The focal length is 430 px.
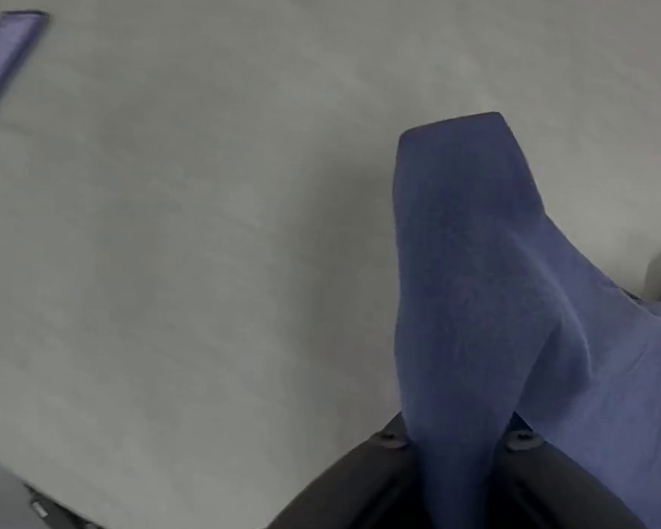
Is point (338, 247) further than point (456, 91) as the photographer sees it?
No

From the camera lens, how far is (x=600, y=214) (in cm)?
24.5

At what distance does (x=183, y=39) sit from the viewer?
0.277 m

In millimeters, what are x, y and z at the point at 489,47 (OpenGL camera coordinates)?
(113, 166, -278)

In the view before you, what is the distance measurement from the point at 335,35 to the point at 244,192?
5.24 inches

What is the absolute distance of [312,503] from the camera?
0.243ft

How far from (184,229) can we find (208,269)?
28 mm

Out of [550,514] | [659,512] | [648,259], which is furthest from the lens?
[648,259]

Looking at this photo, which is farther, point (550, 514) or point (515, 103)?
point (515, 103)

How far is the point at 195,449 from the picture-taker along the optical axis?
0.692 feet

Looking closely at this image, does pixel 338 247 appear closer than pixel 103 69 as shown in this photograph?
Yes

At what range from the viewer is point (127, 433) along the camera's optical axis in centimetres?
21.2

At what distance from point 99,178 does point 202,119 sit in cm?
7.7

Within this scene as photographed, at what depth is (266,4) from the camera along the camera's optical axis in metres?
0.285

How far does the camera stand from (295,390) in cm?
21.9

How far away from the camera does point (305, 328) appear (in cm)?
22.7

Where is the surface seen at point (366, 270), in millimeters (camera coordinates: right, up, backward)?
(20, -3, -235)

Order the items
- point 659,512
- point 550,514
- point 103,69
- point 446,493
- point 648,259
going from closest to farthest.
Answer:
point 550,514, point 446,493, point 659,512, point 648,259, point 103,69

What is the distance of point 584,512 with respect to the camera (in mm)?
57

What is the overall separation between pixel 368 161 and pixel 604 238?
166 millimetres

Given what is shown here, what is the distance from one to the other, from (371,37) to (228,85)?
106 millimetres

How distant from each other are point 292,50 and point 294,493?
272mm

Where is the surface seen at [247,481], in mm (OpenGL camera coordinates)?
(-49, -112, -207)
